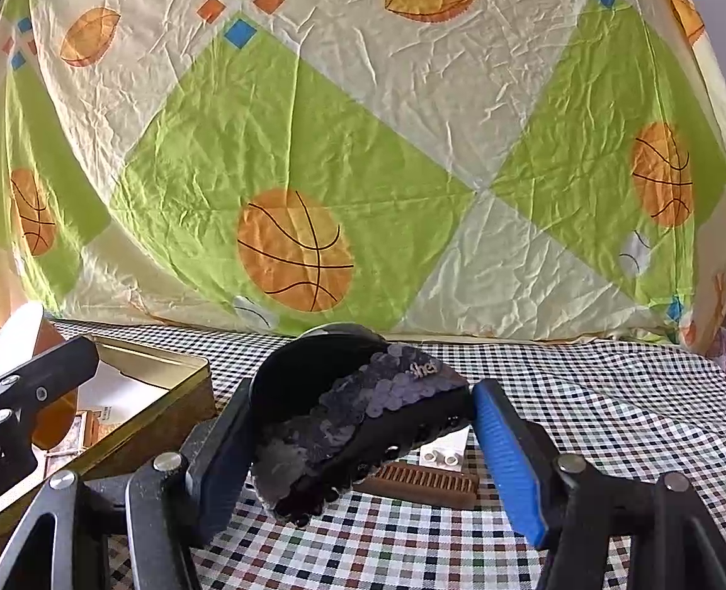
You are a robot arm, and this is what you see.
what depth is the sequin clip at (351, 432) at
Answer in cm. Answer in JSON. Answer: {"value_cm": 10.0}
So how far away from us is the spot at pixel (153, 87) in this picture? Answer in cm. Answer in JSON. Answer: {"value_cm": 44.2}
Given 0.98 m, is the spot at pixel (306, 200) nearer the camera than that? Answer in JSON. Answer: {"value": true}
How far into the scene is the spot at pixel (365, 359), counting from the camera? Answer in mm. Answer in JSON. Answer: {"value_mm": 111}
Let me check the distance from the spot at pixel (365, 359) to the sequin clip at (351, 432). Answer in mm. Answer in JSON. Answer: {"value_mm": 22}
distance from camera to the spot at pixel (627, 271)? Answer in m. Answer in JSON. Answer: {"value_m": 0.465}
